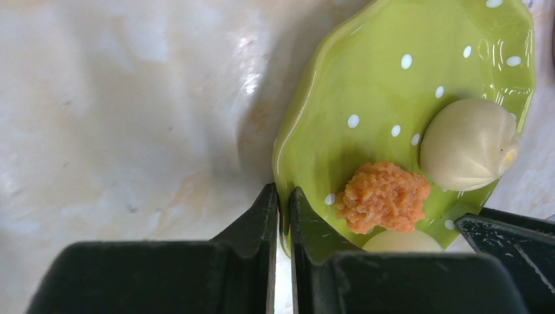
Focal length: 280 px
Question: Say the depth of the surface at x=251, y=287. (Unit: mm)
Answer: Approximately 51 mm.

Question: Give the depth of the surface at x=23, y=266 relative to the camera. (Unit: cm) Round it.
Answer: About 11 cm.

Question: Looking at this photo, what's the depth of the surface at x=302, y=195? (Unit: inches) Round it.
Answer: The depth is 5 in.

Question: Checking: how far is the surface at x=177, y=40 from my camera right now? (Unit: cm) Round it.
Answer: Roughly 11 cm from the viewpoint.

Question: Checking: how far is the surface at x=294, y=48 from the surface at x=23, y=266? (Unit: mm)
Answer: I get 148 mm.

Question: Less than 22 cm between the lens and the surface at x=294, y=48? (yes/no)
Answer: yes

